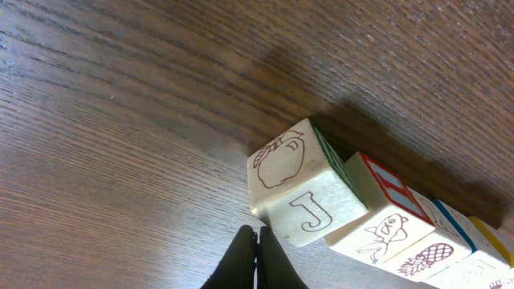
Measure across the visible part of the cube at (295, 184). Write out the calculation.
Physical size ≈ 3.9 cm
Edges: (268, 143), (327, 233)
Size in the image = √((327 - 268)² + (233 - 143)²) = 108 px
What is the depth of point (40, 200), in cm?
11.6
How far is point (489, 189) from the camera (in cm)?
13.2
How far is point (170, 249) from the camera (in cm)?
14.3
